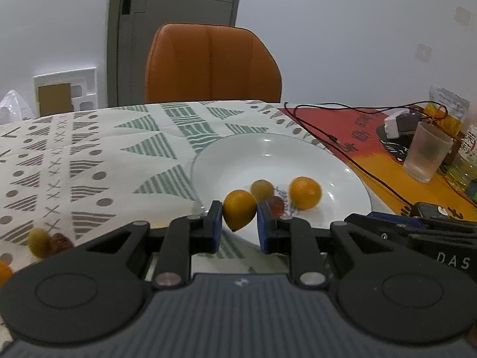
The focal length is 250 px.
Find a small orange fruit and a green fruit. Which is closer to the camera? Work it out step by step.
Small orange fruit: at (305, 191), depth ≈ 25.8 cm
Green fruit: at (38, 240), depth ≈ 15.1 cm
Compare the depths: 15.1 < 25.8
Closer: green fruit
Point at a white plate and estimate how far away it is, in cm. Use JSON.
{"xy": [235, 161], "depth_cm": 31.0}
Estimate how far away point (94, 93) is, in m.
1.39
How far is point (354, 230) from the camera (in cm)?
8.8
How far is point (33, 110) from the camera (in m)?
1.17
